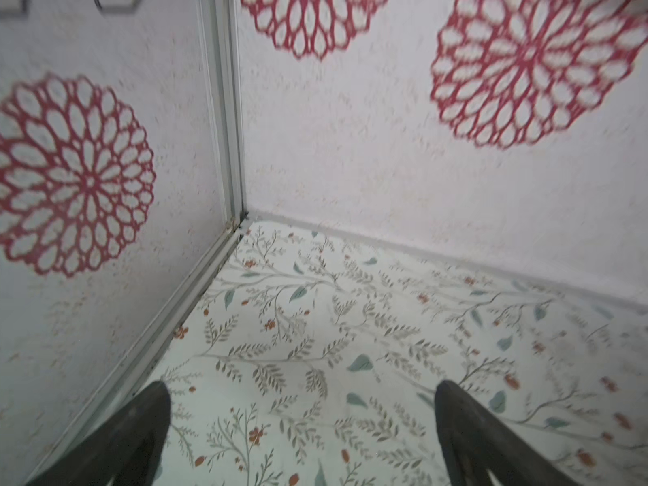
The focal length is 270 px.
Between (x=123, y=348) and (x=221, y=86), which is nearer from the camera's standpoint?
(x=123, y=348)

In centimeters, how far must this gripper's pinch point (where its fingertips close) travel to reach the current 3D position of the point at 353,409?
21.6

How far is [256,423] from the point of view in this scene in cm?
26.0

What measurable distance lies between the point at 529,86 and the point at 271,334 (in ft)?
1.336

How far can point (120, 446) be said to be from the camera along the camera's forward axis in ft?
0.217

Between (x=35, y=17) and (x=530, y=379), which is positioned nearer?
(x=35, y=17)

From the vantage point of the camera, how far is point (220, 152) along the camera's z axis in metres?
0.437

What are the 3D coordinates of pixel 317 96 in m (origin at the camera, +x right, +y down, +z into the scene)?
(-0.011, -0.194, 0.383)

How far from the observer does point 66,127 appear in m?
0.219

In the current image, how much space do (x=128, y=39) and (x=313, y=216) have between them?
13.15 inches

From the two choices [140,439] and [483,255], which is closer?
[140,439]

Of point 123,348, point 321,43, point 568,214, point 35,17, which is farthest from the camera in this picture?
point 568,214

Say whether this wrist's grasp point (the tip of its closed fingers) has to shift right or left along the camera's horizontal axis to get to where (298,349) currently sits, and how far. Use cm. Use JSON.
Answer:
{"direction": "left", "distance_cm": 2.5}

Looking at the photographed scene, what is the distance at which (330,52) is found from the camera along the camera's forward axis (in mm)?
349

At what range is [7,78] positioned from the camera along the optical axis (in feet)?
0.575

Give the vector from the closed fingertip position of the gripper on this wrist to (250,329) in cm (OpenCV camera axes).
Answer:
(-8.5, 5.0, 23.3)

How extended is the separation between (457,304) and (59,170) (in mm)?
469

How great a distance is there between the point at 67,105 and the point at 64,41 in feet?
0.148

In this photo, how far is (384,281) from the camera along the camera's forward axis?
16.07 inches

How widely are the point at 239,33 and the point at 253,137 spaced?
0.132 meters

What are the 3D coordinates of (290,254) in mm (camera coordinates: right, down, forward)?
(-55, 18, 429)

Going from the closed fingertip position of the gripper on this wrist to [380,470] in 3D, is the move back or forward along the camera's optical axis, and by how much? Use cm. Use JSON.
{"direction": "forward", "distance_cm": 15.1}

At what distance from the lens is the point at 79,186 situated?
0.790ft

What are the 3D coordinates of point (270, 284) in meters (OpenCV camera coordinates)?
(-0.078, 0.055, 0.381)

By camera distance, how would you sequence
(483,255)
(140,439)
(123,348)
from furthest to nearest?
(483,255), (123,348), (140,439)

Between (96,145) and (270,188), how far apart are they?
0.271 metres

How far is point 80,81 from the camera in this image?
22.1cm
